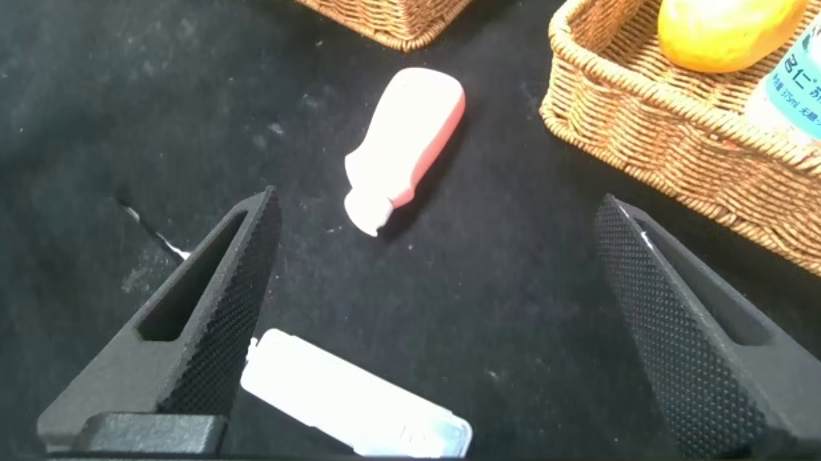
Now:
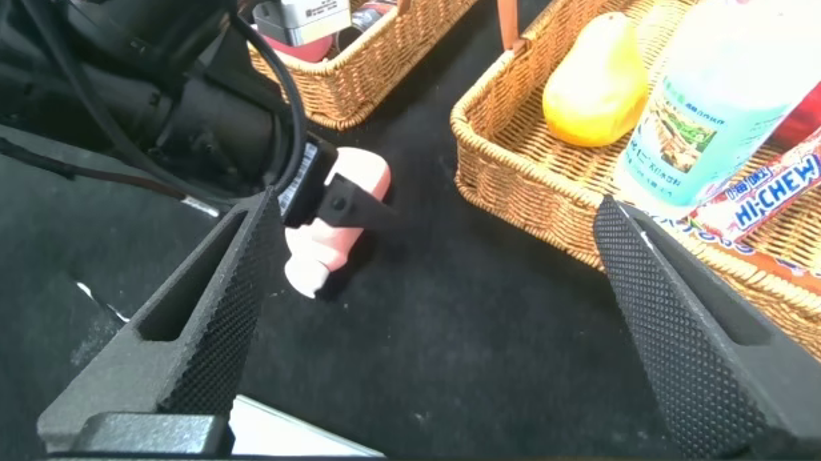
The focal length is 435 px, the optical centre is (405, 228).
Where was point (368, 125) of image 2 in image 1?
[438, 47]
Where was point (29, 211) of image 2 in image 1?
[79, 133]
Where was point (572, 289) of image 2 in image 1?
[682, 242]
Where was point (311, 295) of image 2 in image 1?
[372, 232]
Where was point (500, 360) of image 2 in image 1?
[591, 318]
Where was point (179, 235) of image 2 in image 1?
[230, 164]
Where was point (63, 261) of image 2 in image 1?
[112, 186]
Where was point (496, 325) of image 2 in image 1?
[587, 279]
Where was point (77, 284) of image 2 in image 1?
[127, 209]
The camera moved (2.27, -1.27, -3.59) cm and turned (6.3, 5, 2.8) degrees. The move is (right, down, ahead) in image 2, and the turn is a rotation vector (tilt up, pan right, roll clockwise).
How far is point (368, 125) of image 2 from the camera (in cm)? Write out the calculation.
In image 1: (438, 47)
Lens distortion: small
Corrected for the turn = (438, 47) rotated by (-6.3, -5, -2.8) degrees = (392, 101)
Parallax in x = 392 - 368 = 24 px
Pixels from centre = 392 - 405 = -13 px
Depth = (focal length * move right - pixels from centre * move ahead) / parallax = (435 * 2.27 - (-13) * (-3.59)) / 24 = (987.45 - 46.67) / 24 = 940.78 / 24 = 39.2 cm
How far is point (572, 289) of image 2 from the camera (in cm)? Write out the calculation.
In image 1: (682, 242)
Lens distortion: small
Corrected for the turn = (682, 242) rotated by (-6.3, -5, -2.8) degrees = (635, 276)
Parallax in x = 635 - 572 = 63 px
Pixels from centre = 635 - 405 = 230 px
Depth = (focal length * move right - pixels from centre * move ahead) / parallax = (435 * 2.27 - 230 * (-3.59)) / 63 = (987.45 - (-825.7)) / 63 = 1813.15 / 63 = 28.8 cm
